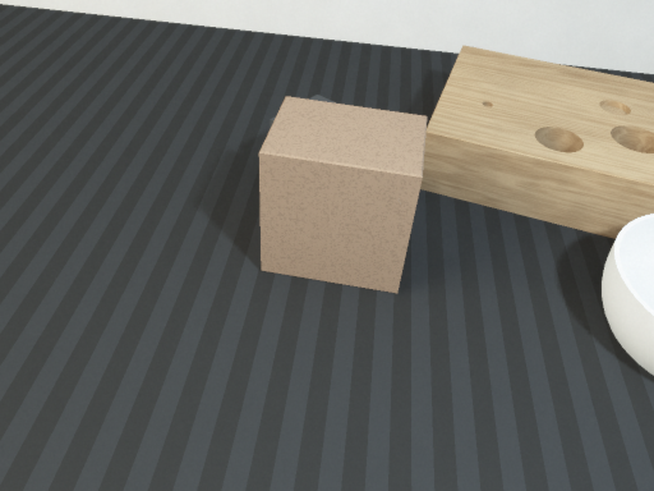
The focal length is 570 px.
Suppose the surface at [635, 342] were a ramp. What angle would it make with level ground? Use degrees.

74 degrees

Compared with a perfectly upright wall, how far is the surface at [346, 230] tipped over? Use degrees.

0 degrees

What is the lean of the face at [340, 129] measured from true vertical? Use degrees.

90 degrees

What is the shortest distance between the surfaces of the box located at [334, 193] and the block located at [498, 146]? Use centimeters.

4.4 cm

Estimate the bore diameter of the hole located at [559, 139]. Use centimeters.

2.9 cm

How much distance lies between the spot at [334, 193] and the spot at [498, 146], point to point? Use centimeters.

12.8 cm

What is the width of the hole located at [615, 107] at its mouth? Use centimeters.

2.0 cm

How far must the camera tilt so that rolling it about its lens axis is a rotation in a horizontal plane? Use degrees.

48 degrees

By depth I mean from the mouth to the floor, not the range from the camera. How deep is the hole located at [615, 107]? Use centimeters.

0.4 cm

